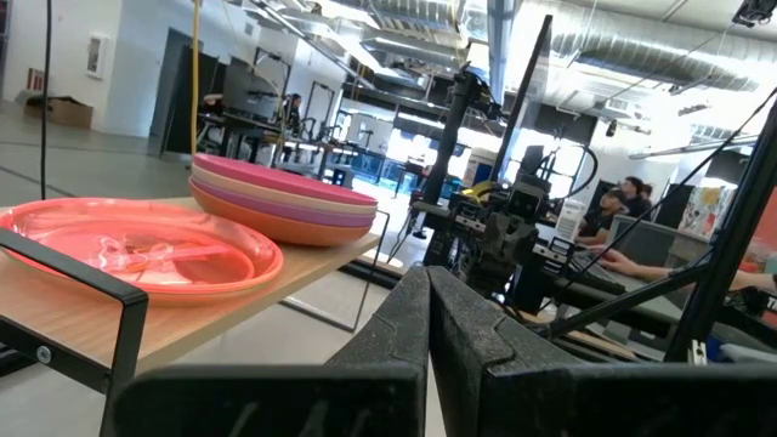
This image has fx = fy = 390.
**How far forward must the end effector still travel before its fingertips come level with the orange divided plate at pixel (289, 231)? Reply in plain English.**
Projected onto the approach axis, the distance from the fingertips to the orange divided plate at pixel (289, 231) comes to 9.0 in.

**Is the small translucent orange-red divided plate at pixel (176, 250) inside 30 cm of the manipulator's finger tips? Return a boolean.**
True

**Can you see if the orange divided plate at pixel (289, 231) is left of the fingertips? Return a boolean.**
True

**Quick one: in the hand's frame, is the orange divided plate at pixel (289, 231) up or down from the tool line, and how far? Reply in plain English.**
The gripper's vertical error to the orange divided plate at pixel (289, 231), expressed in its own frame, is 2.8 in down.

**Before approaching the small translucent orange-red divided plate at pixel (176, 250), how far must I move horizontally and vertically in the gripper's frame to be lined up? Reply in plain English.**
The alignment correction needed for the small translucent orange-red divided plate at pixel (176, 250) in the gripper's own frame is 6.3 in left and 2.2 in down.

